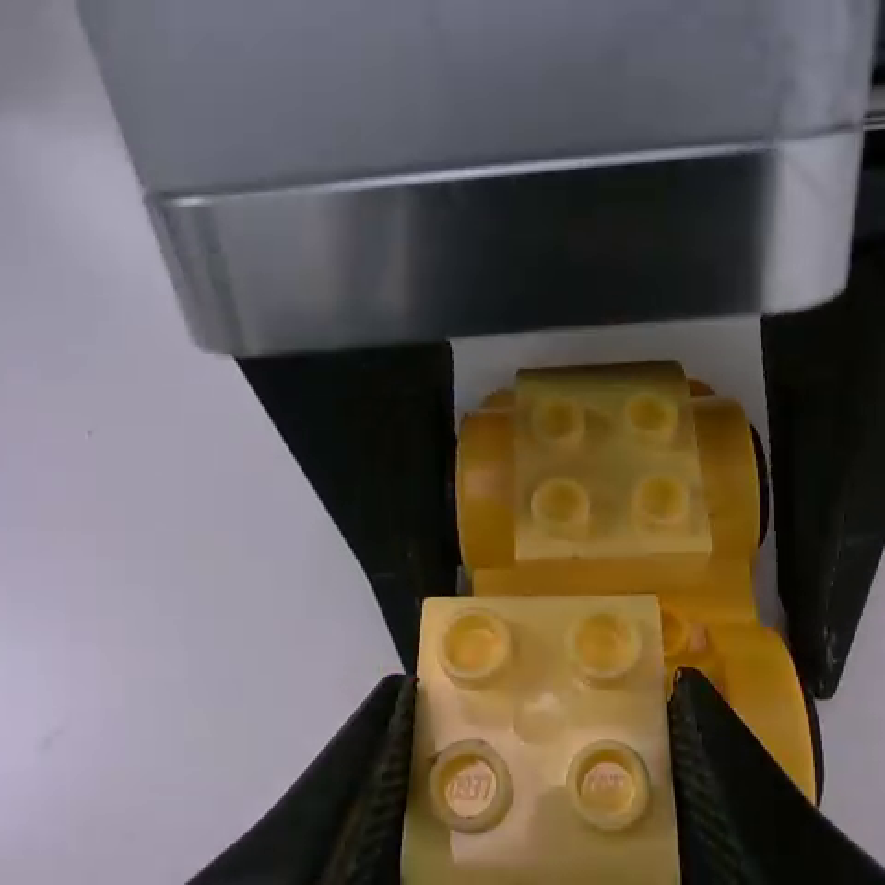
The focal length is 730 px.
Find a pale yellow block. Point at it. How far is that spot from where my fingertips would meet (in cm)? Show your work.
Where the fingertips would meet: pixel (545, 716), depth: about 9.5 cm
Pale yellow block: pixel (605, 443), depth: about 12.5 cm
Ahead = object depth - fingertip depth = 12.5 - 9.5 = 3.0 cm
Right of the fingertips: about 1.0 cm
Down from the fingertips: about -3.6 cm
Distance = sqrt(ahead^2 + right^2 + down^2) = sqrt(3.0^2 + 1.0^2 + (-3.6)^2) = 4.8 cm
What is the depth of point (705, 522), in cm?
11.8
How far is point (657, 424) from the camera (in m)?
0.12
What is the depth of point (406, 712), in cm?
8.4
